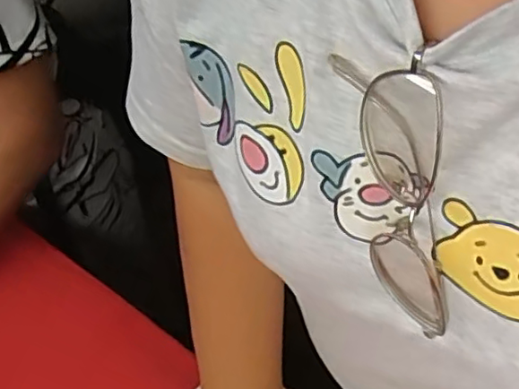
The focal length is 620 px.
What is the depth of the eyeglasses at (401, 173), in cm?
26.4
